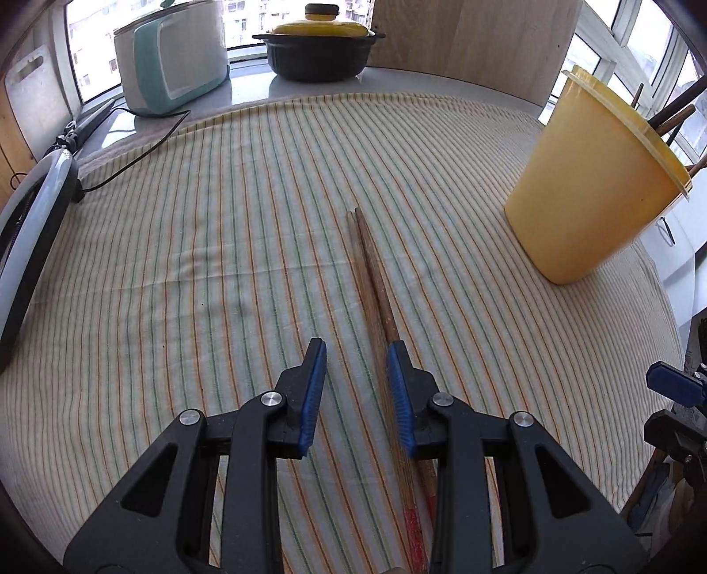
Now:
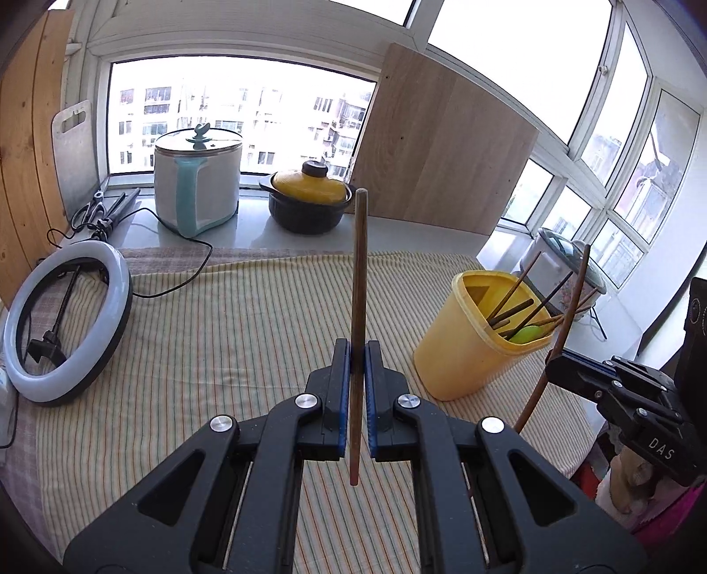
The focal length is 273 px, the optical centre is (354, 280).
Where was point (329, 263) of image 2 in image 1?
[357, 102]
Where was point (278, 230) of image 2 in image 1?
[285, 85]
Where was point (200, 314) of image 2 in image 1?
[162, 184]
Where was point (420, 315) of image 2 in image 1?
[497, 163]
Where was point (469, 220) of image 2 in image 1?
[519, 85]
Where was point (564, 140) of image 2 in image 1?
[607, 24]
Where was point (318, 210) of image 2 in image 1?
[334, 51]
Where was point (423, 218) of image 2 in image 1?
[468, 76]
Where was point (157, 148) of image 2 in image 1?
[116, 32]
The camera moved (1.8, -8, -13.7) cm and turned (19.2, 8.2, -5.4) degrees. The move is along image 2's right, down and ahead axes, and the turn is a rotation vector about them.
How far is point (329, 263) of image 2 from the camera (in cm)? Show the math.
Same point in image 1: (357, 102)
Lens distortion: too large to triangulate
Depth ≈ 45.9 cm
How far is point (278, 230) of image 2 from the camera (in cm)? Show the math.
Same point in image 1: (285, 85)
Lens distortion: too large to triangulate
Depth ≈ 49.7 cm
